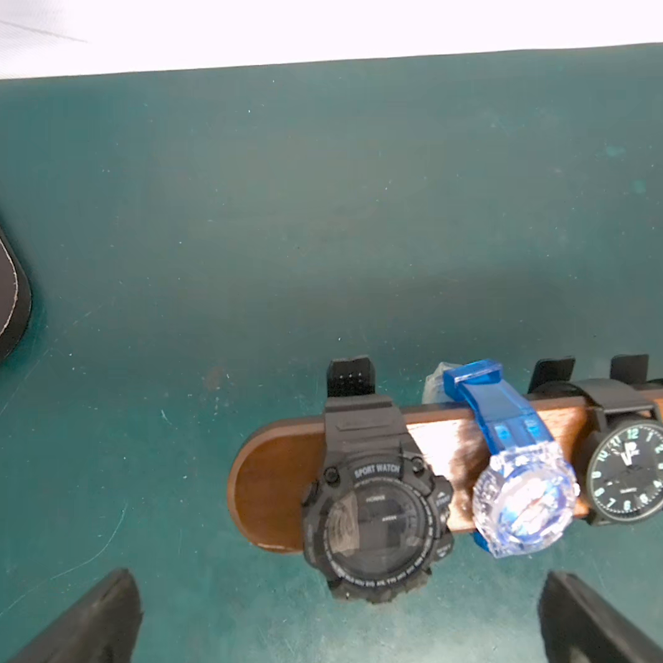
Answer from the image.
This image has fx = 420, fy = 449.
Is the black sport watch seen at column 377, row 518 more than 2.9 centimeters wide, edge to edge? Yes
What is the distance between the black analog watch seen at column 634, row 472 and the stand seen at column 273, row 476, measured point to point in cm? 13.4
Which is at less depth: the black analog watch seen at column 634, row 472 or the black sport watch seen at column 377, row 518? black sport watch
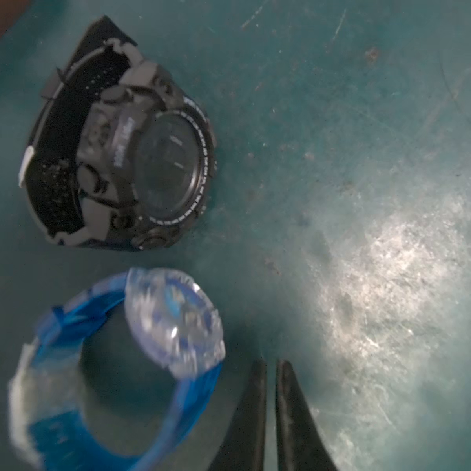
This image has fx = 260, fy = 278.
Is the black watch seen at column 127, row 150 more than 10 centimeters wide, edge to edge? No
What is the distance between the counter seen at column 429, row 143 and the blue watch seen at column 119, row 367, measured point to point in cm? 16.4
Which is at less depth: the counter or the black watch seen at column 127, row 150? black watch
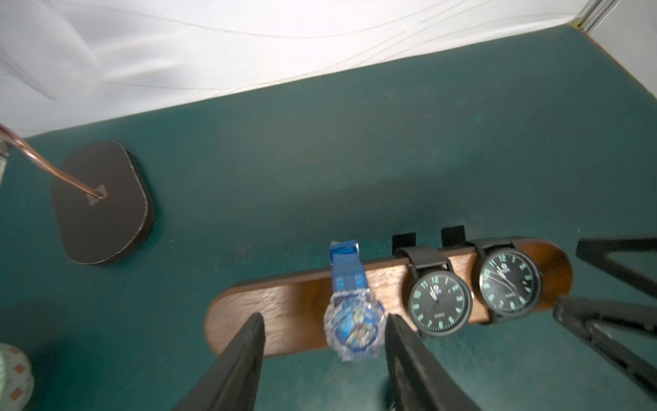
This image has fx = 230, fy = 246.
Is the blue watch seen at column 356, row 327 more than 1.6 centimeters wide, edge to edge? Yes
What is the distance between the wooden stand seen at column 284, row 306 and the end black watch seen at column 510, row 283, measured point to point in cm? 14.4
